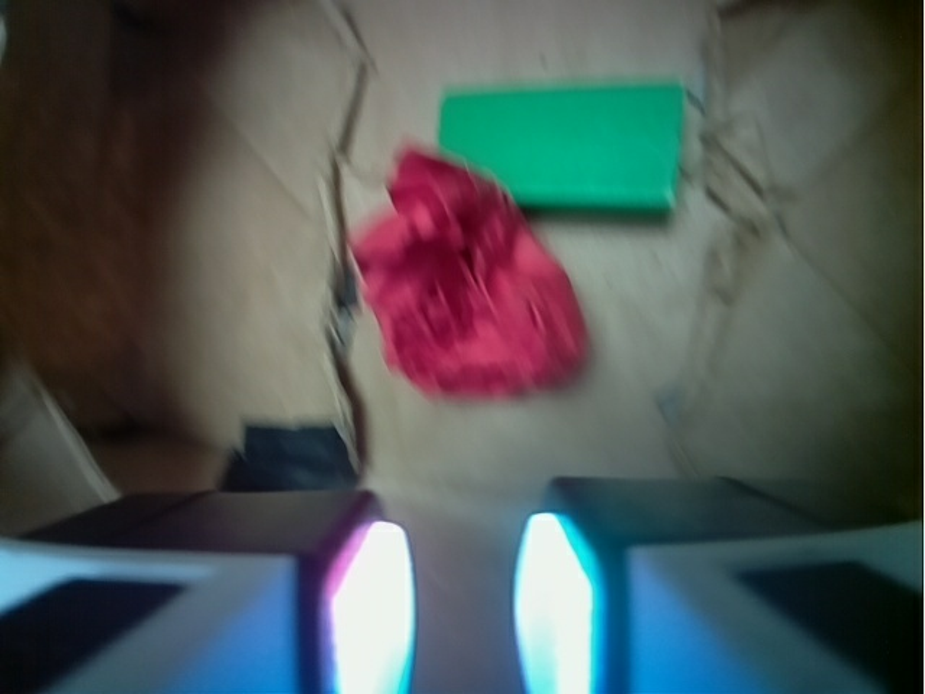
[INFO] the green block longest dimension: 6.0 cm
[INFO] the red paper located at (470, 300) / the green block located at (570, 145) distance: 4.6 cm
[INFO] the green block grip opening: 3.1 cm
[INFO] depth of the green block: 11.6 cm
